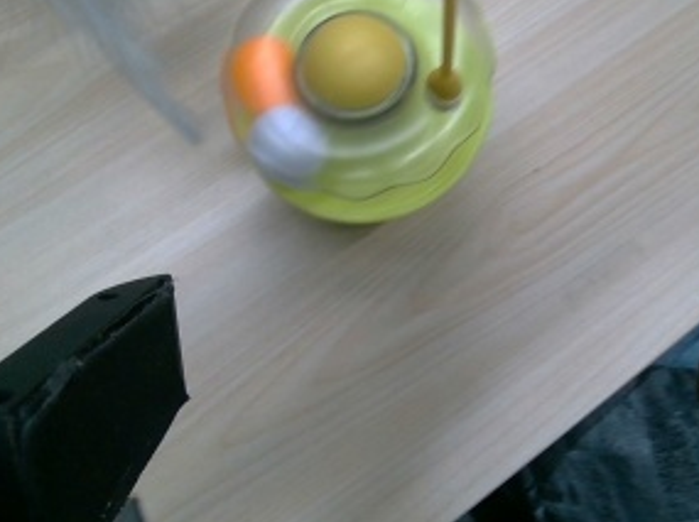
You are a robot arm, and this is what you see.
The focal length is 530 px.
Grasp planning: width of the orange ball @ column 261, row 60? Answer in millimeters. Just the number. 20
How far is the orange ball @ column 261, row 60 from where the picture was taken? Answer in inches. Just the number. 6.4
